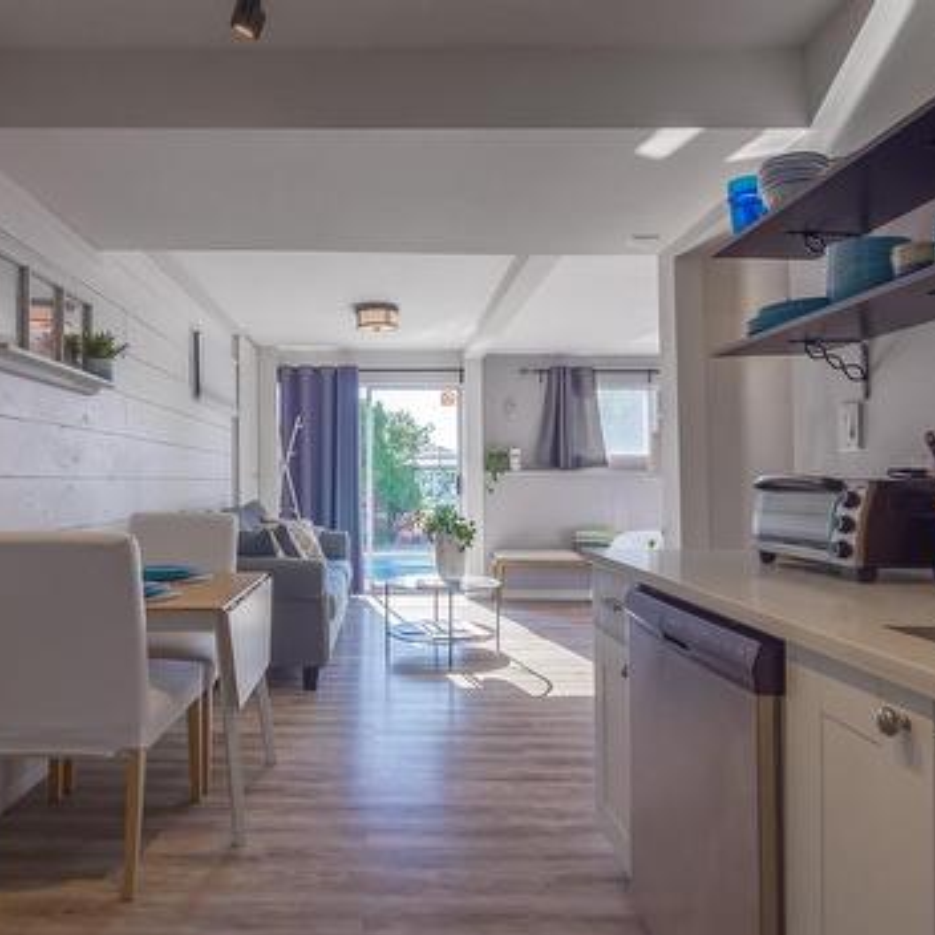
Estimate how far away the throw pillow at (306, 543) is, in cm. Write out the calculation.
Edge pixels: (284, 519), (326, 558)
Real size ≈ 38.9 cm
Size in the image = √((326 - 284)² + (558 - 519)²) = 57 px
Focal length ≈ 770 px
Depth = focal length × real size / size in the image = 770 × 38.9 / 57 = 525.5 cm
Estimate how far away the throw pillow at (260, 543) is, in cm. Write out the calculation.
Edge pixels: (238, 543), (275, 543)
Real size ≈ 20.9 cm
Size in the image = 275 - 238 = 37 px
Depth = focal length × real size / size in the image = 770 × 20.9 / 37 = 434.9 cm
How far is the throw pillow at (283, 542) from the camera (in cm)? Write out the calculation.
Edge pixels: (272, 520), (291, 558)
Real size ≈ 24.9 cm
Size in the image = √((291 - 272)² + (558 - 520)²) = 42 px
Depth = focal length × real size / size in the image = 770 × 24.9 / 42 = 456.5 cm
